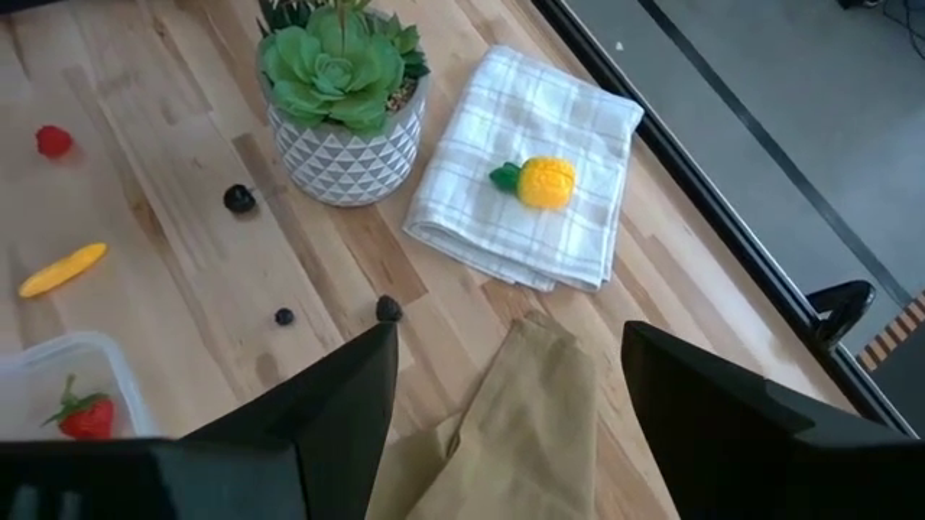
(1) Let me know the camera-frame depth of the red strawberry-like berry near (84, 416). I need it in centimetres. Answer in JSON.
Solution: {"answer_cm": 32.9}
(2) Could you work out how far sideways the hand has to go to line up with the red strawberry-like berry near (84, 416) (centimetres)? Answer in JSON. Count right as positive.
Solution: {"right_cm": -28.6}
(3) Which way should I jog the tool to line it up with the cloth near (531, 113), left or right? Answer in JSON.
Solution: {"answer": "right"}
